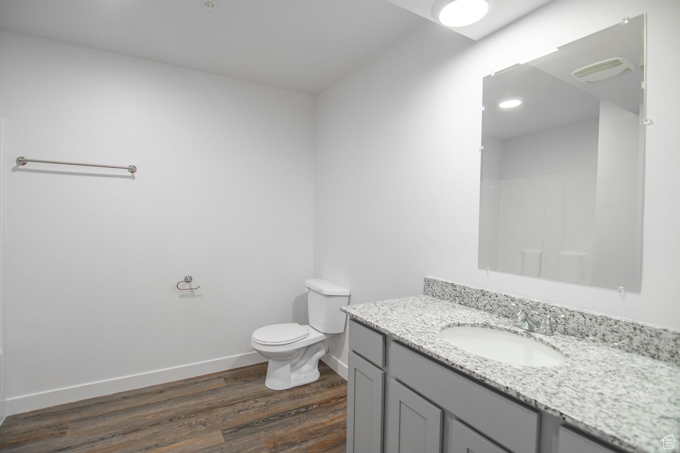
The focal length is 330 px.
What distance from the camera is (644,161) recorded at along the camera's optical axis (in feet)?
3.66

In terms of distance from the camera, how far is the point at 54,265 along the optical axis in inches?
90.3

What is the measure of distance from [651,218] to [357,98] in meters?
2.00

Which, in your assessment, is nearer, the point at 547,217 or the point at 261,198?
the point at 547,217

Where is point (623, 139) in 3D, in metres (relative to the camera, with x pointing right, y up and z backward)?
(1.00, 0.31, -1.16)

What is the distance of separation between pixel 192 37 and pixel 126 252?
1621 millimetres

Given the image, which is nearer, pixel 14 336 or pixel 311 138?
pixel 14 336

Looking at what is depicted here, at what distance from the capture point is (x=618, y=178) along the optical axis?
1174mm

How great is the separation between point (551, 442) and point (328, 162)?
253cm

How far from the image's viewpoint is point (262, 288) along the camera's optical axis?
304 cm

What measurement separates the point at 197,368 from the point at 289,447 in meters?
1.24

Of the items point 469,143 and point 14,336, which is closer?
point 469,143

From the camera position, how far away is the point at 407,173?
2092 mm

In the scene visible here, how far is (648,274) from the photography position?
3.63 ft

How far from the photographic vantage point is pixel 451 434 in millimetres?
1064

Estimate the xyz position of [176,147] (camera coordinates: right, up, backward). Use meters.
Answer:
(-1.32, 0.63, -2.65)

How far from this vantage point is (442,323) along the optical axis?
1393 mm

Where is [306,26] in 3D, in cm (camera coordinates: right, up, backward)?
(-21, 123, -203)

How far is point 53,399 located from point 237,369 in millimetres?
1247

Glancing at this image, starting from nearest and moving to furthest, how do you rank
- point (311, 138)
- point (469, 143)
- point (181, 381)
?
point (469, 143) → point (181, 381) → point (311, 138)

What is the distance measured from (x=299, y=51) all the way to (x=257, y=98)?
77 cm

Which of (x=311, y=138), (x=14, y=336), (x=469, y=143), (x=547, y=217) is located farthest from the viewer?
(x=311, y=138)

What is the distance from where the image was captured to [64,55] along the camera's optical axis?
2.29 m
